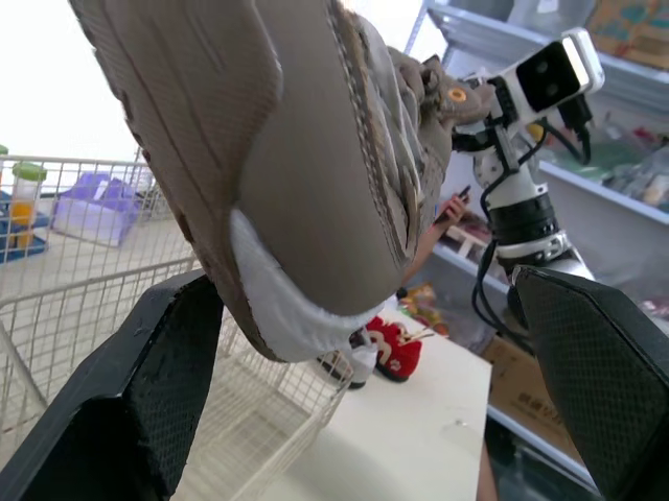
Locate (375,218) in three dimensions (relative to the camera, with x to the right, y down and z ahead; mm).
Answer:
(7, -6, 78)

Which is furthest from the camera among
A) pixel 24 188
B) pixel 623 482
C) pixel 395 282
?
pixel 24 188

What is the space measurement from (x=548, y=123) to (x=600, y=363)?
33.5 centimetres

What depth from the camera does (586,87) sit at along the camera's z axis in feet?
0.960

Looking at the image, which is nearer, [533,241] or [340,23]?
[340,23]

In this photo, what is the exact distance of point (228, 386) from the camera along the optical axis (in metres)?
0.456

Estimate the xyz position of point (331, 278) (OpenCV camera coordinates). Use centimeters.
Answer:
(-0.1, 0.5, 7.3)

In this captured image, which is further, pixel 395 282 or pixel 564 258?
pixel 564 258

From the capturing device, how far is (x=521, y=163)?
0.349 meters

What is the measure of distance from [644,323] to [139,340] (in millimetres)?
80

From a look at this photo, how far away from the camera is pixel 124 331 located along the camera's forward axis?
0.214ft

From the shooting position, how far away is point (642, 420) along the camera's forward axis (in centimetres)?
6.0

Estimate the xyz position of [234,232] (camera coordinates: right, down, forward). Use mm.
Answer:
(-16, -3, 65)

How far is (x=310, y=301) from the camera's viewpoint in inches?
2.91

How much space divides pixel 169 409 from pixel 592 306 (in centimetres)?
7.4

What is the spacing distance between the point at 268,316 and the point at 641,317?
6.3cm

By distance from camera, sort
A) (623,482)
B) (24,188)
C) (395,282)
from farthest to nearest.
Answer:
(24,188) → (395,282) → (623,482)

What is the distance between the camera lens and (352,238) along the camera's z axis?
2.92 inches

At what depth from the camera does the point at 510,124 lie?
12.71 inches

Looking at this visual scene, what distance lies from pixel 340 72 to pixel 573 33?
0.307 m

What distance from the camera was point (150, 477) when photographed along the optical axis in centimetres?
6.4

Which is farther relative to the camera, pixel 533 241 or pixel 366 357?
pixel 366 357

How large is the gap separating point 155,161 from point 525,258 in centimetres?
37.0
